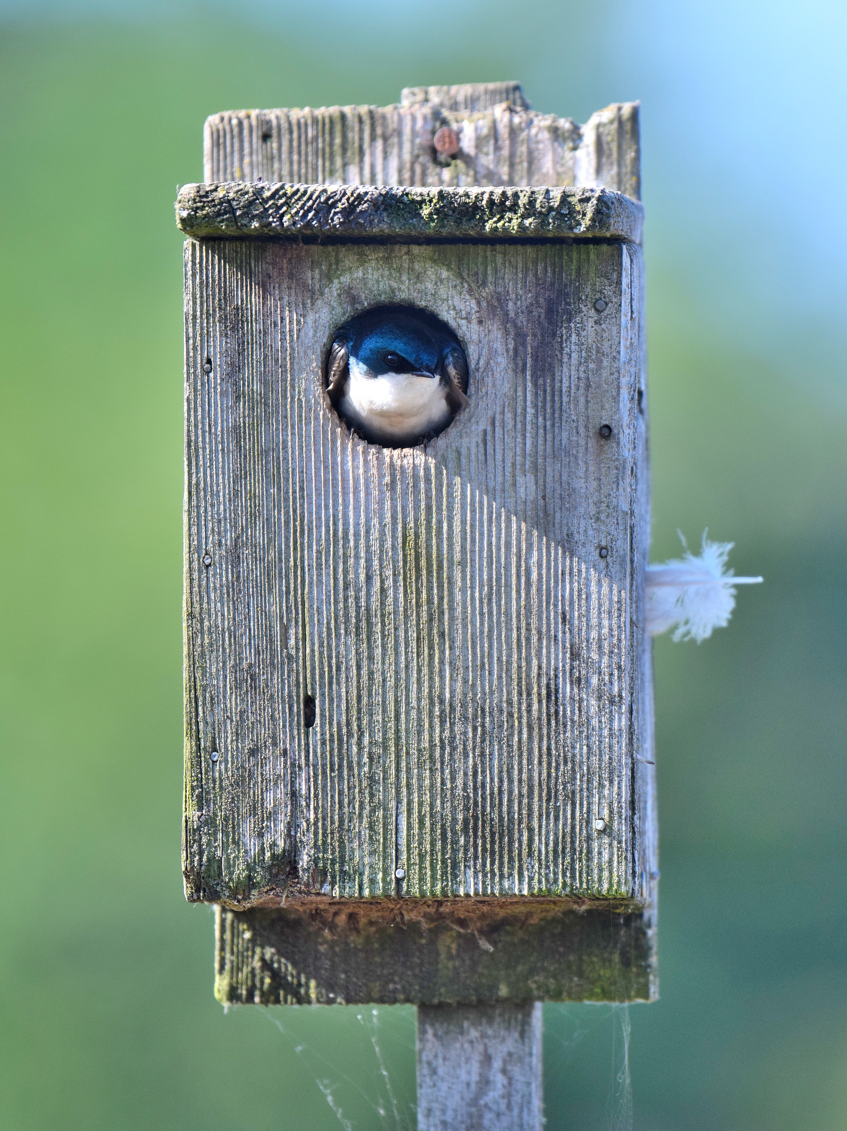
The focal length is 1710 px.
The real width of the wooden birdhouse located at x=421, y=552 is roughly 123mm.
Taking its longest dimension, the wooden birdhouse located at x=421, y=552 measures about 246mm.
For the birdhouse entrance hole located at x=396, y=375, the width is 40mm.
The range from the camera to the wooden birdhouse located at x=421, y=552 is 462mm.
